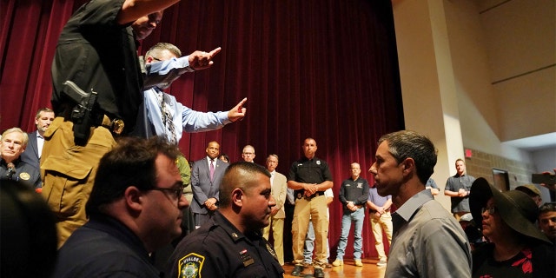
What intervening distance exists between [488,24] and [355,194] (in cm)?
579

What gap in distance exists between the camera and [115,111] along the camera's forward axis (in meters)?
1.34

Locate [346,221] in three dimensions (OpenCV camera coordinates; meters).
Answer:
(0.98, 1.18, 5.57)

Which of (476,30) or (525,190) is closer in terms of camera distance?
(525,190)

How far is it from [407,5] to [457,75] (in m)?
1.72

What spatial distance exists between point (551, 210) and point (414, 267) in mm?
1485

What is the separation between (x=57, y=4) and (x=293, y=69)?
11.5 feet

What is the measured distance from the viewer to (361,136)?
7.40 meters

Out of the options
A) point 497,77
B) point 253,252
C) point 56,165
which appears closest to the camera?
point 56,165

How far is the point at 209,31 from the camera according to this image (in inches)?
218

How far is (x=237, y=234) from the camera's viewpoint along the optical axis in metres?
1.56

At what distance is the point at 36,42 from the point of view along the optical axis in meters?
4.11

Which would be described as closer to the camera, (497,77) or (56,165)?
(56,165)

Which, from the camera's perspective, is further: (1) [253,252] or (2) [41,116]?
(2) [41,116]

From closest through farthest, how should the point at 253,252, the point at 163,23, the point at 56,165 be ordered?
the point at 56,165 < the point at 253,252 < the point at 163,23

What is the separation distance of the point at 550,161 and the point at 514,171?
0.99 metres

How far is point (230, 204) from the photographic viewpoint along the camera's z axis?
170cm

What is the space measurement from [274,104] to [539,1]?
598 centimetres

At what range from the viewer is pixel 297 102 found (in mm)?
6402

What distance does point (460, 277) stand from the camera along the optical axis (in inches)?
44.8

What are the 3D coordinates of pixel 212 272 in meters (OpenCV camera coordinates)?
(-0.23, 0.46, 1.33)

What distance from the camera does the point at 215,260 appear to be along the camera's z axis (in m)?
1.36

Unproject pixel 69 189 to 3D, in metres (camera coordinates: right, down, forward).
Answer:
(-0.63, 0.15, 1.16)
